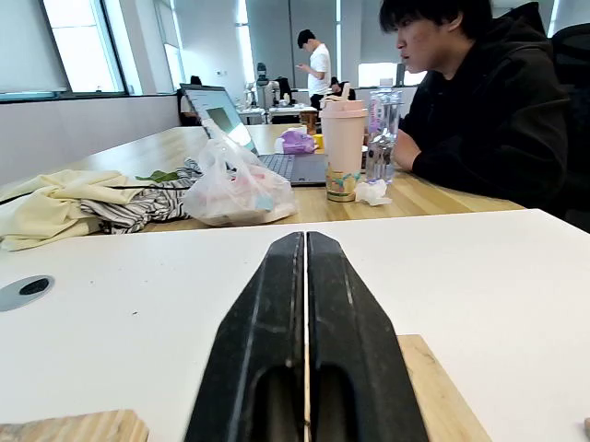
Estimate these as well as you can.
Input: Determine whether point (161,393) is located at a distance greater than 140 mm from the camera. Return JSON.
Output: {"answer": true}
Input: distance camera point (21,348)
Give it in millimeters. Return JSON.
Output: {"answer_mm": 229}
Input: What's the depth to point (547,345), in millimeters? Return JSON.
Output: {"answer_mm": 222}
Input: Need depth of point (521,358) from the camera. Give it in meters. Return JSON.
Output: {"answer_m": 0.212}
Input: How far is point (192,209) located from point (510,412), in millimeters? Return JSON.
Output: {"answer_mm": 447}
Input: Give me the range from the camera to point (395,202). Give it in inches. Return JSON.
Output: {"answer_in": 21.0}
